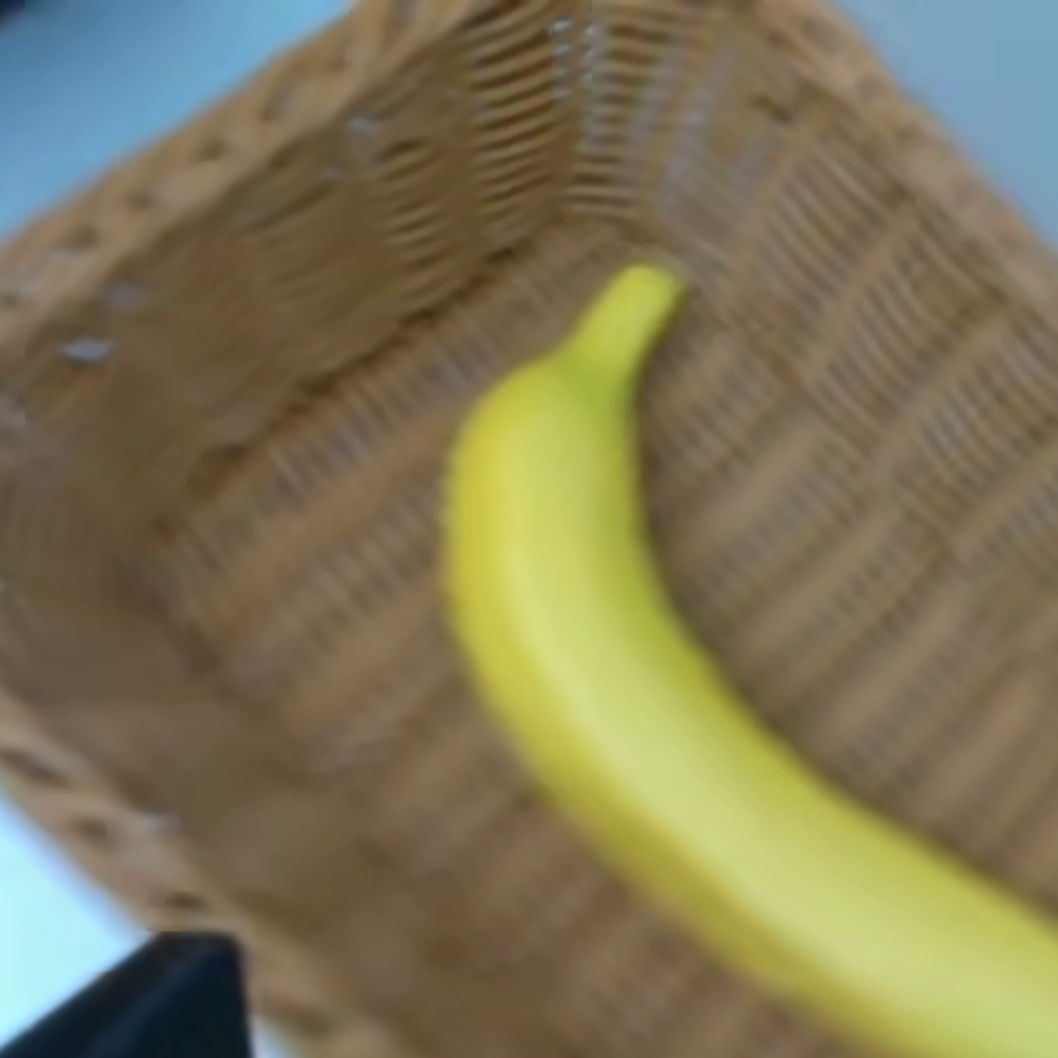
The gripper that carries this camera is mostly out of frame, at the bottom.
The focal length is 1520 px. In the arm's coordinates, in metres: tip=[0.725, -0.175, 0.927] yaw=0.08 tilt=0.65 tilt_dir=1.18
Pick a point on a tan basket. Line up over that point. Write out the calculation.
Tan basket: at (960, 545)
Spot straight below the gripper: (479, 941)
Gap right in the image: about 0.099 m
Gap up in the image: about 0.078 m
Image right, in the arm's axes = (cos(yaw), sin(yaw)) = (cos(0.08), sin(0.08)) = (0.997, 0.080)
Image up, in the arm's axes = (-sin(yaw), cos(yaw)) = (-0.080, 0.997)
Move = gap right * image right + gap up * image up = 0.099 * (0.997, 0.080) + 0.078 * (-0.080, 0.997) = (0.092, 0.086) m
Goal = tip + move = (0.725, -0.175) + (0.092, 0.086) = (0.817, -0.089) m
Distance to move = sqrt(0.092^2 + 0.086^2) = 0.126 m
Lined up before moving (within 0.02 m)? 0.126 >= 0.02, so no
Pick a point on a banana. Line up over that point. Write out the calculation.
Banana: at (818, 899)
Spot straight below the gripper: (479, 941)
Gap right in the image: about 0.054 m
Gap up in the image: about 0.007 m
Image right, in the arm's axes = (cos(yaw), sin(yaw)) = (cos(0.08), sin(0.08)) = (0.997, 0.080)
Image up, in the arm's axes = (-sin(yaw), cos(yaw)) = (-0.080, 0.997)
Move = gap right * image right + gap up * image up = 0.054 * (0.997, 0.080) + 0.007 * (-0.080, 0.997) = (0.053, 0.011) m
Goal = tip + move = (0.725, -0.175) + (0.053, 0.011) = (0.778, -0.164) m
Distance to move = sqrt(0.053^2 + 0.011^2) = 0.054 m
Lined up before moving (within 0.02 m)? 0.054 >= 0.02, so no
